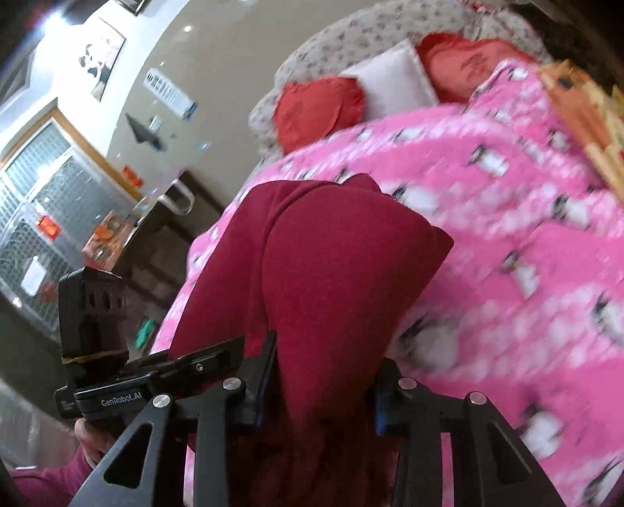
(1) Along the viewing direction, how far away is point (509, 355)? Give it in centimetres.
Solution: 13.6 cm.
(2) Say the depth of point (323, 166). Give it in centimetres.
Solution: 36.9 cm.
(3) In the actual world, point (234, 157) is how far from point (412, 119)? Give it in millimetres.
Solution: 1471 mm.
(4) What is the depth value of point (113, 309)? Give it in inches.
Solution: 6.0 in.
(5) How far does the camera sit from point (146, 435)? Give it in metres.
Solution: 0.051 m.
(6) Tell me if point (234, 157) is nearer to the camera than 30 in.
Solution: No.
